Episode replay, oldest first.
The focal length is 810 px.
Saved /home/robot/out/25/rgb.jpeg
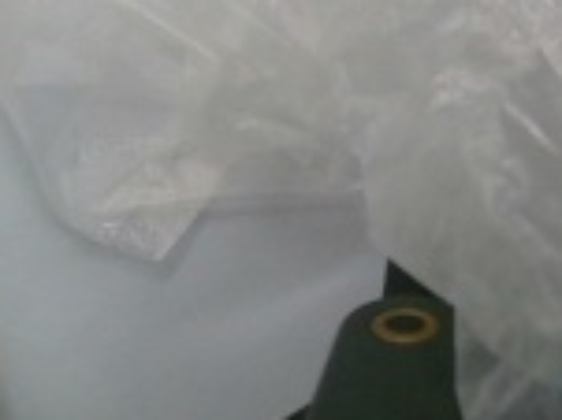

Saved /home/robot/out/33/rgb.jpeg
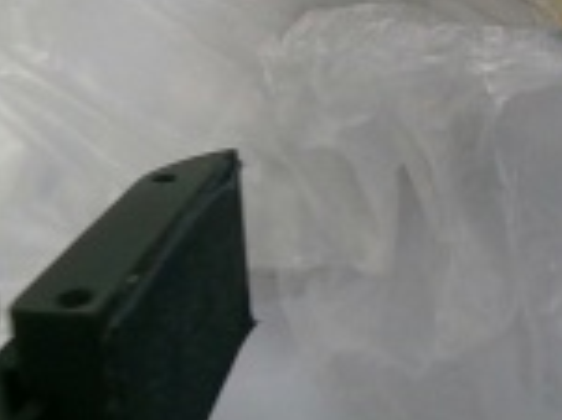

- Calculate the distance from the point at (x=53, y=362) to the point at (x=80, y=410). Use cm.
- ~0.4 cm
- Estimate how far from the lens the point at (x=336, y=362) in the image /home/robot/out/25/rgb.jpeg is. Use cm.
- ~7.4 cm
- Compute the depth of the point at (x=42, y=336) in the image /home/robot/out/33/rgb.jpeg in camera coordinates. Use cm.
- ~6.9 cm
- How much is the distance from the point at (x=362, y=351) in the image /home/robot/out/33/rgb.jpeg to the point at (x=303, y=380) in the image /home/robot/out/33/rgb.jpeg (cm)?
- ~1.4 cm
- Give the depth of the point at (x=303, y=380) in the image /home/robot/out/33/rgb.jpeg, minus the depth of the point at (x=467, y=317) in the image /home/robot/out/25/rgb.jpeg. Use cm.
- 8.3 cm
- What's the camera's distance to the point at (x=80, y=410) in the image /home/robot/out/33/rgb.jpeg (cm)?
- ~7.0 cm
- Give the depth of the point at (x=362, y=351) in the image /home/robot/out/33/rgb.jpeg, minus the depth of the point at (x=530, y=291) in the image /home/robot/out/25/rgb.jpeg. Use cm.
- 8.1 cm
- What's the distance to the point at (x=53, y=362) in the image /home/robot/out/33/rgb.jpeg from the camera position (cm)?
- ~6.9 cm
